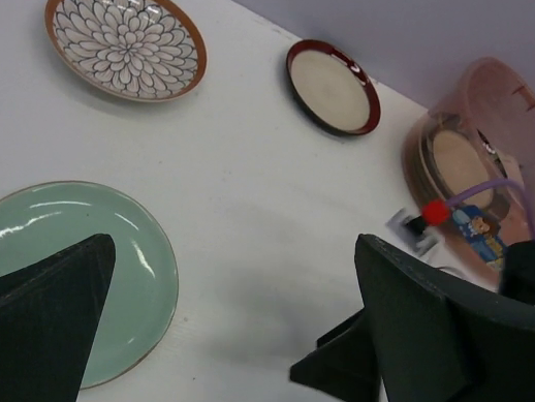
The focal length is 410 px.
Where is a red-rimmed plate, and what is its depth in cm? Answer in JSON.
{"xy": [335, 92], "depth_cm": 70.0}
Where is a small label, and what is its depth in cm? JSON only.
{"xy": [479, 229], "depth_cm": 61.5}
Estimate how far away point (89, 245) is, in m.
0.130
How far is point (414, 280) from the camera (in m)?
0.099
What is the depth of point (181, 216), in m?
0.468
